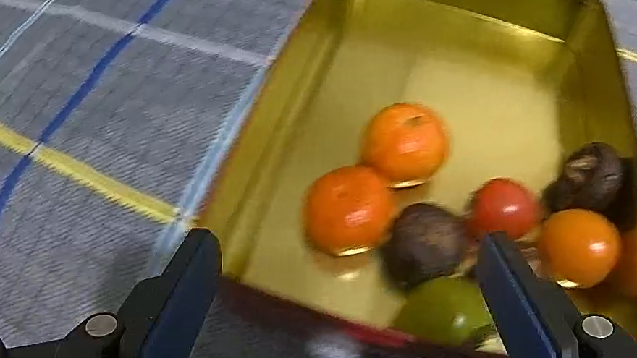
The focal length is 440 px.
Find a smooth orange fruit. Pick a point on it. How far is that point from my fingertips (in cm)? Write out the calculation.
Where the fingertips would meet: at (345, 233), depth ≈ 13.1 cm
Smooth orange fruit: at (407, 142), depth ≈ 19.5 cm
Ahead = object depth − fingertip depth = 19.5 − 13.1 = 6.4 cm
Right of the fingertips ≈ 2.8 cm
Down from the fingertips ≈ -2.4 cm
Straight-line distance = √(ahead² + right² + down²) = √(6.4² + 2.8² + (-2.4)²) = 7.4 cm
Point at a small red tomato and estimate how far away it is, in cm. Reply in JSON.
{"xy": [504, 204], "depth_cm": 18.2}
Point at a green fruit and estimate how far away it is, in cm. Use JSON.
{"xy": [447, 312], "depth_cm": 14.5}
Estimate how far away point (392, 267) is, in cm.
18.2
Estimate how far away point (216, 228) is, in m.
0.162
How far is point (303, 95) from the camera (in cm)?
24.5
